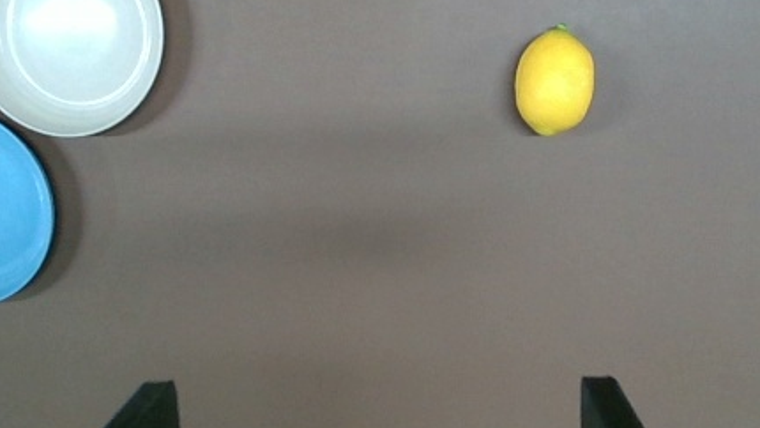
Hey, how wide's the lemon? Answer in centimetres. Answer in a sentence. The true width of the lemon is 6.2 centimeters.
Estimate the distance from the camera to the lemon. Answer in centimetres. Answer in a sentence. Looking through the camera, the lemon is about 54.6 centimeters away.
